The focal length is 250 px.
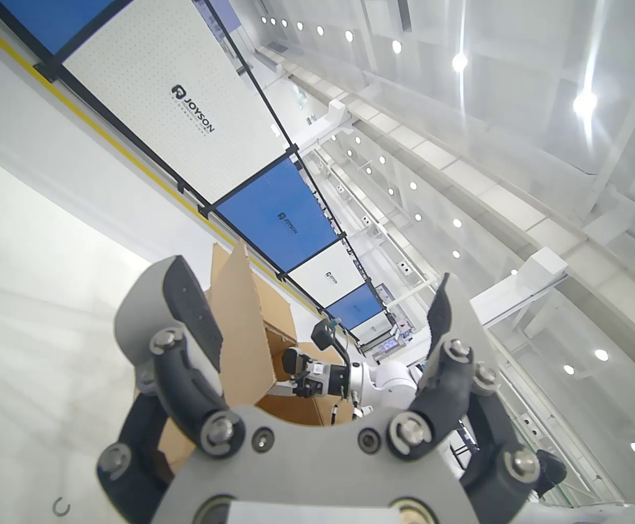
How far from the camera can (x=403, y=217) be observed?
31.266 ft

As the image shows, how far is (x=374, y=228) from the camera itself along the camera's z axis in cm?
909.1

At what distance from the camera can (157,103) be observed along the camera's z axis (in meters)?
1.868

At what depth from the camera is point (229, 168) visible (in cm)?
240.7

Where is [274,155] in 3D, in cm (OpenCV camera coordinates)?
(-42.2, -105.3, 248.2)

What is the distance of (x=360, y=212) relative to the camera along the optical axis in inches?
349.77

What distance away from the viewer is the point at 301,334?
3364mm

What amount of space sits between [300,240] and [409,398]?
307.0 centimetres

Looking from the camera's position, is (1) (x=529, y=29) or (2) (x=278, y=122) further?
(1) (x=529, y=29)

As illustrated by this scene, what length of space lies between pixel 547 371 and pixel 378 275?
6.470m

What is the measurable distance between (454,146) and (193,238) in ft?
30.168

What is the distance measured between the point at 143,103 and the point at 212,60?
2.023ft

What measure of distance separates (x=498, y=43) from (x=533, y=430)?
10850 millimetres

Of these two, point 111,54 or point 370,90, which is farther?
point 370,90

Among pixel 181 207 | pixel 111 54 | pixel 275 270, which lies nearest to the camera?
pixel 111 54

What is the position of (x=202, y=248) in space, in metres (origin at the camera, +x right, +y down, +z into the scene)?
(-1.036, -0.125, 2.257)

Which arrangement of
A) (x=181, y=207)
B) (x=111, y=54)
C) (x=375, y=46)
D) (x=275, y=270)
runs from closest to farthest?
(x=111, y=54)
(x=181, y=207)
(x=275, y=270)
(x=375, y=46)

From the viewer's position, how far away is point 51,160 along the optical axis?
4.099 feet

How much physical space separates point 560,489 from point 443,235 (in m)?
8.040

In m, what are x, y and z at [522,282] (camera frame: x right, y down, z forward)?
(5.789, 0.570, 6.934)

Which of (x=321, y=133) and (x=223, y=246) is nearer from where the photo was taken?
(x=223, y=246)

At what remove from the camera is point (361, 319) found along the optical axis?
18.816ft

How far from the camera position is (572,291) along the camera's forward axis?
6497 mm
